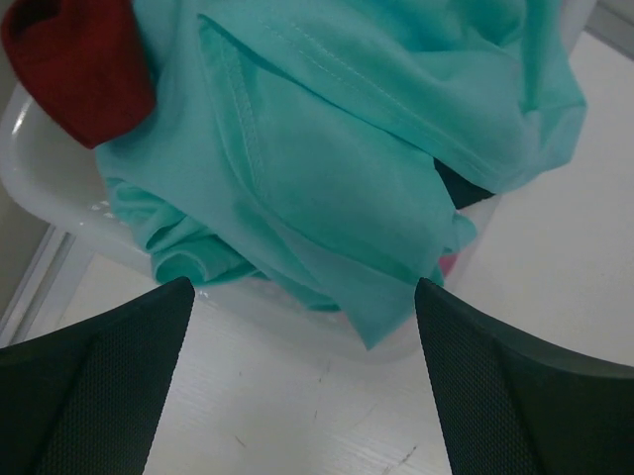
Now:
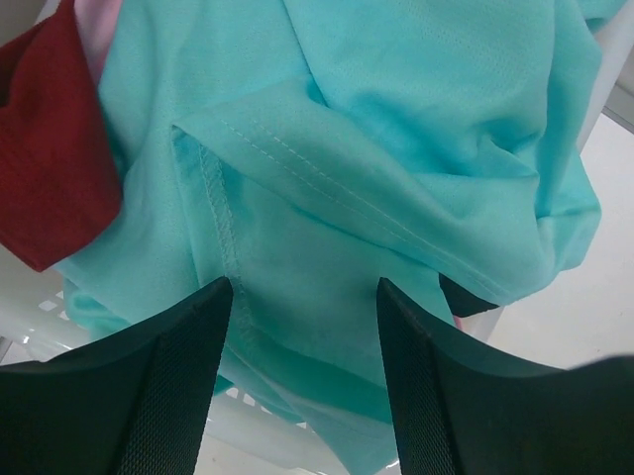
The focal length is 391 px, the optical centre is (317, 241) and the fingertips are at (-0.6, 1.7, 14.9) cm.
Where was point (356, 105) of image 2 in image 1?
out of view
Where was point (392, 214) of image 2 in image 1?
[387, 86]
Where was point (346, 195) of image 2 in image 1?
[346, 71]
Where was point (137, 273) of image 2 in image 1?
[170, 155]
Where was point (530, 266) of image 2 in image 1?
[512, 138]
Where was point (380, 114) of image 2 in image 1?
[374, 1]
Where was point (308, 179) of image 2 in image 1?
[313, 57]
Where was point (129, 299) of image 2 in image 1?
[164, 180]
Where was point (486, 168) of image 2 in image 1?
[471, 46]
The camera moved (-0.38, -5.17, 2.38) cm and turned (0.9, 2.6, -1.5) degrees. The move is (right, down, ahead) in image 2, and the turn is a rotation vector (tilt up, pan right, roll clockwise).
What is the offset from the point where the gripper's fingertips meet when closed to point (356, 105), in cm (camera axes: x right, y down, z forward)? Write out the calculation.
Match in image 1: out of view, so can't triangulate
Estimated depth ≈ 13.3 cm
Right of the camera = (x − centre x) × depth ÷ focal length = (356 − 317) × 13.3 ÷ 391 = 1.3 cm
Down from the camera = (y − centre y) × depth ÷ focal length = (105 − 241) × 13.3 ÷ 391 = -4.6 cm
From the fingertips = (right, down, depth) − fingertips = (1.3, -4.6, 13.3) − (-0.6, 1.7, 14.9) = (1.9, -6.3, -1.6) cm
Would the fingertips close on that exact spot? no
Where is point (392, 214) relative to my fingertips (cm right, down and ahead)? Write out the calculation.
Match in image 1: (387, 86)
Lens distortion: small
Corrected for the turn = (387, 86) rotated by (-0.9, -2.6, 1.5) degrees = (372, 96)
Parallax in y = 96 − 214 = -118 px
Pixels from centre = 96 − 241 = -145 px
Depth = (focal length × move down − pixels from centre × move ahead) ÷ parallax = (391 × (-5.17) − (-145) × 2.38) ÷ (-118) = (-2021.47 − (-345.1)) ÷ (-118) = -1676.37 ÷ (-118) = 14.2 cm
Right of the camera = (x − centre x) × depth ÷ focal length = (392 − 317) × 14.2 ÷ 391 = 2.7 cm
Down from the camera = (y − centre y) × depth ÷ focal length = (214 − 241) × 14.2 ÷ 391 = -1.0 cm
From the fingertips = (right, down, depth) − fingertips = (2.7, -1.0, 14.2) − (-0.6, 1.7, 14.9) = (3.3, -2.7, -0.7) cm
Would the fingertips close on that exact spot? no
